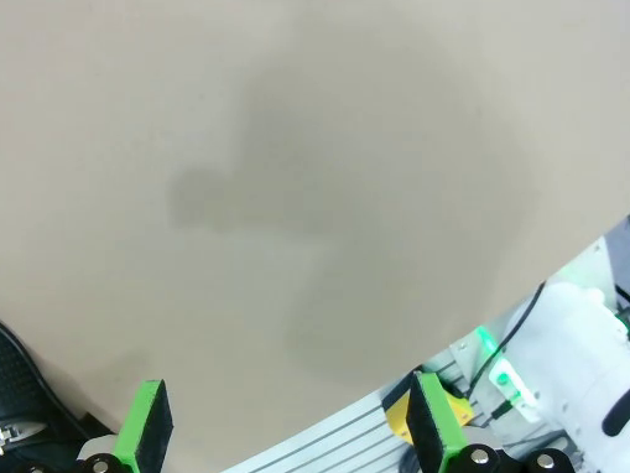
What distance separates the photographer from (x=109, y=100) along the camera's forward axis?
235 mm

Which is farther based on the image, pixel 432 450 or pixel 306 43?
pixel 306 43

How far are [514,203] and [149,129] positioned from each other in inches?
9.79

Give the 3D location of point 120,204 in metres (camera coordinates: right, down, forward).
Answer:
(-0.119, -0.020, 0.259)

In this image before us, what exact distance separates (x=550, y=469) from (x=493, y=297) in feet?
0.86

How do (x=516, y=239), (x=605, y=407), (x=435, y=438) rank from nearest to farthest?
(x=435, y=438), (x=516, y=239), (x=605, y=407)

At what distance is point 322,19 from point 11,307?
285 millimetres

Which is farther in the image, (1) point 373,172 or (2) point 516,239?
(2) point 516,239

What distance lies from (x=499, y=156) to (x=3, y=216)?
33.4 cm

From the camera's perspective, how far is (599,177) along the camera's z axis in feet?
1.01

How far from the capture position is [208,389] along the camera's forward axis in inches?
12.60

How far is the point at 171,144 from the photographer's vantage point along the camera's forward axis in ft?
0.82

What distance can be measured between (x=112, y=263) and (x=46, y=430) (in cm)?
13.0

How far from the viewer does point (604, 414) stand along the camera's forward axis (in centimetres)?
34.1

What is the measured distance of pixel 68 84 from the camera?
22.6 cm

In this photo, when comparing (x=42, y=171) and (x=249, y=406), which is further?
(x=249, y=406)

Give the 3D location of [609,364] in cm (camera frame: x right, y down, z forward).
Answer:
(30.1, 12.4, 37.5)

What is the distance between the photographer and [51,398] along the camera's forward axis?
0.913ft

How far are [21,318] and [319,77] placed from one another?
0.865ft

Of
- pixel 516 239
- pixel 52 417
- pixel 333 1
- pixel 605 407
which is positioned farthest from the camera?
pixel 605 407

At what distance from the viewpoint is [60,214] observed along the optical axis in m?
0.25

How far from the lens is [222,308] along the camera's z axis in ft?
0.97

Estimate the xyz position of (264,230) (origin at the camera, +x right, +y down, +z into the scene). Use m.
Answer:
(-0.032, -0.004, 0.281)
